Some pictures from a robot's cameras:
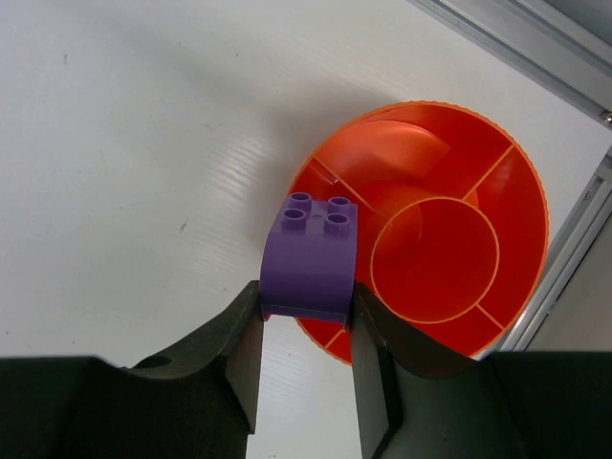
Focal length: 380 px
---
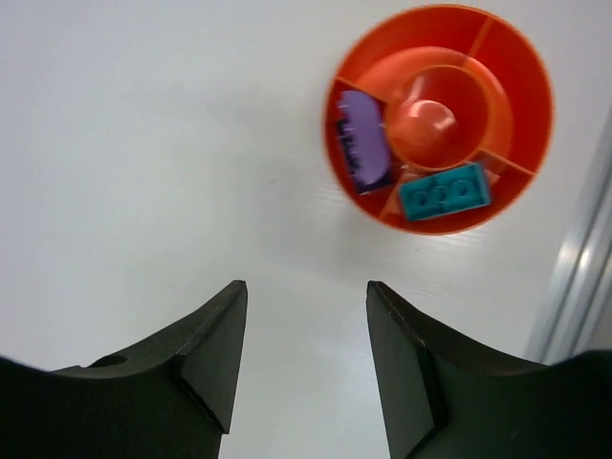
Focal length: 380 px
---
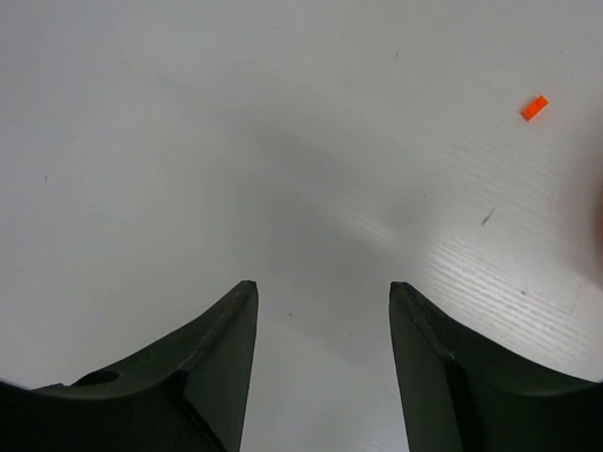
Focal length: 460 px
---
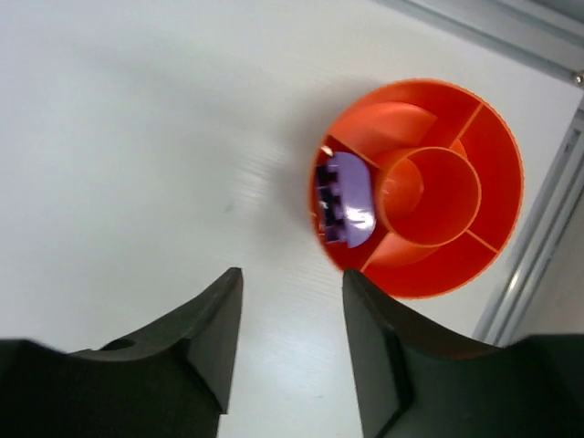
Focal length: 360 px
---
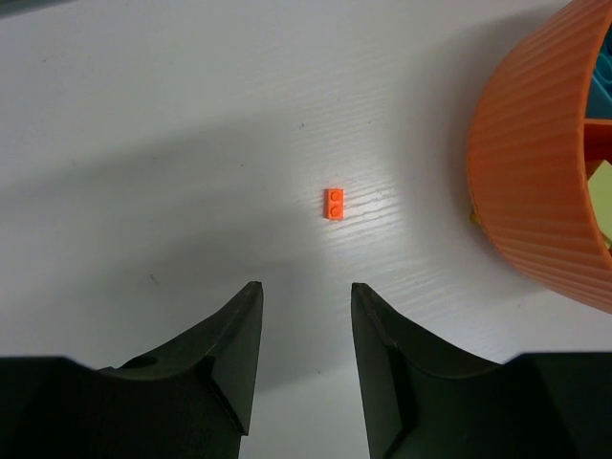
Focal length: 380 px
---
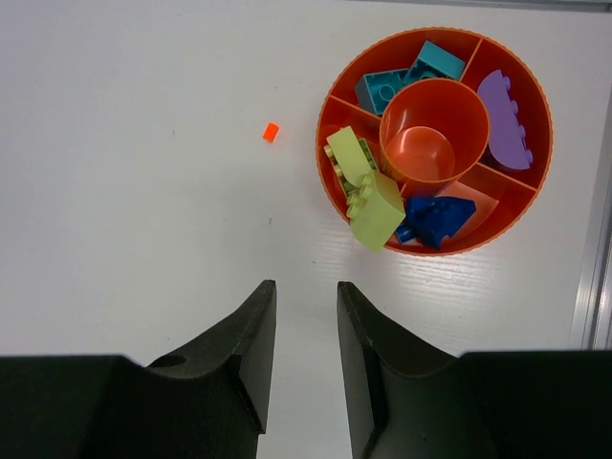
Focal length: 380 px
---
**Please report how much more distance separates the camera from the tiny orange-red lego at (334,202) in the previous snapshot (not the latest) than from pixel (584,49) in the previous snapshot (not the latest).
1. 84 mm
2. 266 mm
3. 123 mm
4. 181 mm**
1. 84 mm

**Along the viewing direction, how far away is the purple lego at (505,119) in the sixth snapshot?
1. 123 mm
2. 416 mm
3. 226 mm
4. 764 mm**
3. 226 mm

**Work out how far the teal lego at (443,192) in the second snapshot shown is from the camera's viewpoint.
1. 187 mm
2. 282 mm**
2. 282 mm

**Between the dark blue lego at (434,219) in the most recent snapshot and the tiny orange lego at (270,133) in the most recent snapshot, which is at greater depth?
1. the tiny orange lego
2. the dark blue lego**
1. the tiny orange lego

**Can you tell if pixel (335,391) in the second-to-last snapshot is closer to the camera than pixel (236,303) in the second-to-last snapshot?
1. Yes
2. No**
2. No

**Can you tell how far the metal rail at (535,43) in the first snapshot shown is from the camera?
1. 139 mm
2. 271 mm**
2. 271 mm

